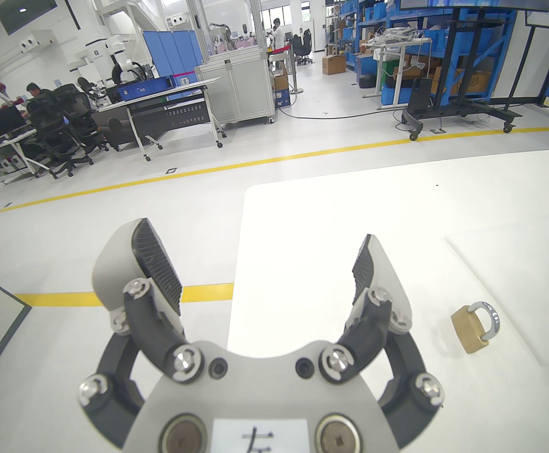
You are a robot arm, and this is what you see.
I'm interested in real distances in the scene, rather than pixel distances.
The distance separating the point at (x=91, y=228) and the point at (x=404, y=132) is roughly 3.3 meters.
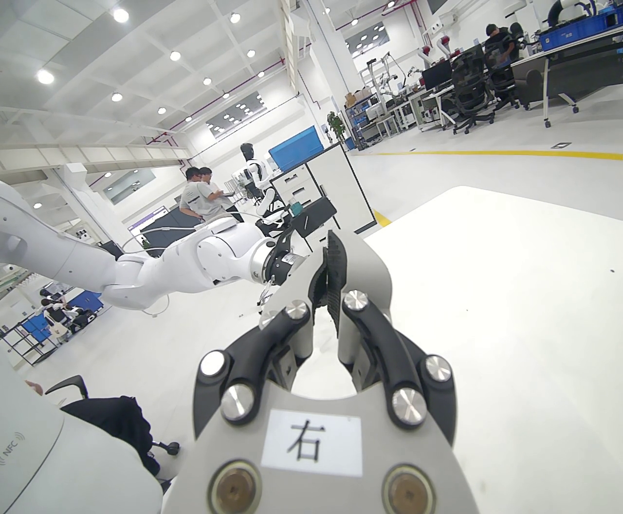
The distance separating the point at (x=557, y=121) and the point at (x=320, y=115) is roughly 5.1 meters.
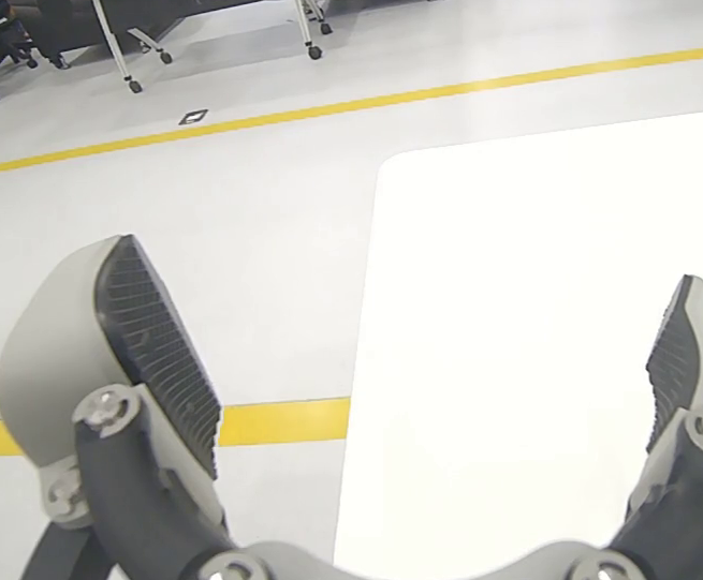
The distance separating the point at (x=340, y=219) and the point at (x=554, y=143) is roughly 1.3 meters.
